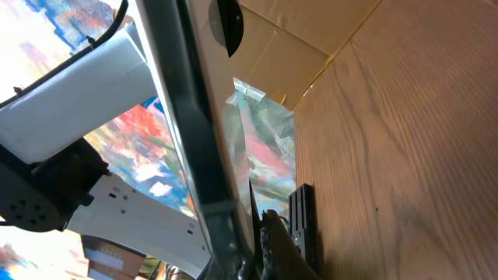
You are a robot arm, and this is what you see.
**Question:** Is it an upward or downward move in the gripper's image to point at the phone at column 191, row 108?
**Answer:** up

**Question:** Would the gripper have to move left or right to meet the phone at column 191, row 108?
**Answer:** left

**Question:** Let me know the depth of the phone at column 191, row 108. Use centimetres.
**Answer:** 5.2 centimetres

